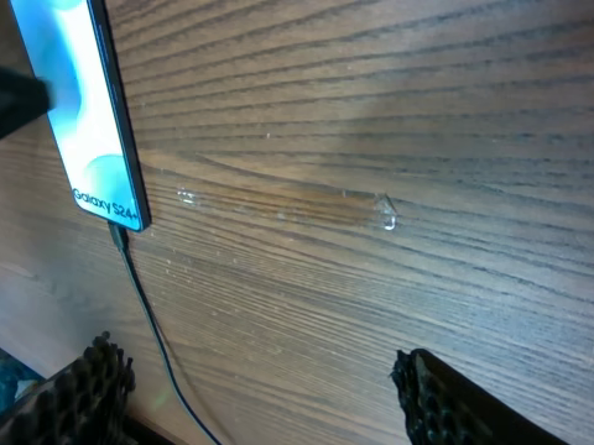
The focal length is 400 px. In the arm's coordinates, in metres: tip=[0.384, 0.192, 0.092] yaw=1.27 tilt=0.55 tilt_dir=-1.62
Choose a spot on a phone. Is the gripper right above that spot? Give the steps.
Phone: pixel (64, 25)
Where the gripper would land: (395, 194)
Gap right in the picture ~ -0.185 m
Gap up in the picture ~ 0.056 m
Picture right, in the arm's axes = (cos(yaw), sin(yaw)) = (cos(1.27), sin(1.27)) = (0.296, 0.955)
Picture up, in the arm's axes = (-sin(yaw), cos(yaw)) = (-0.955, 0.296)
Move = gap right * picture right + gap up * picture up = -0.185 * (0.296, 0.955) + 0.056 * (-0.955, 0.296) = (-0.108, -0.160) m
Target = tip + move = (0.384, 0.192) + (-0.108, -0.160) = (0.276, 0.032) m
Length of the move = sqrt((-0.108)**2 + (-0.160)**2) = 0.193 m
Lined up (within 0.02 m)? 0.193 >= 0.02, so no
